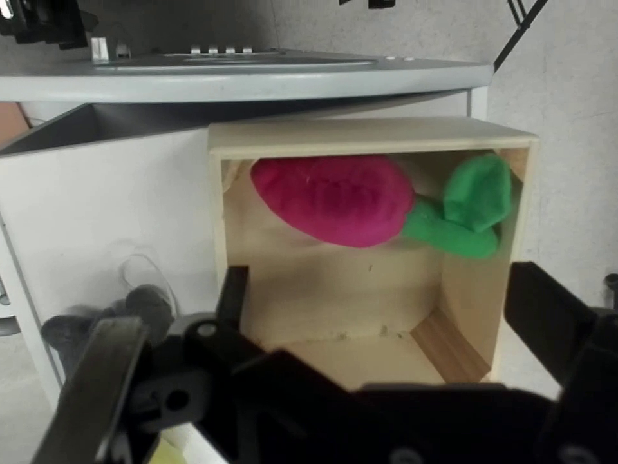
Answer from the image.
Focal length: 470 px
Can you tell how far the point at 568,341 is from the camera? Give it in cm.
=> 13.0cm
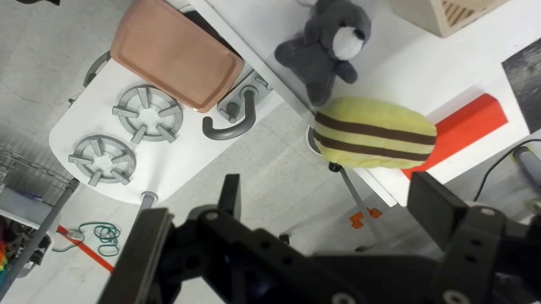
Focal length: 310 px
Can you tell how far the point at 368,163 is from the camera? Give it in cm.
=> 22.5cm
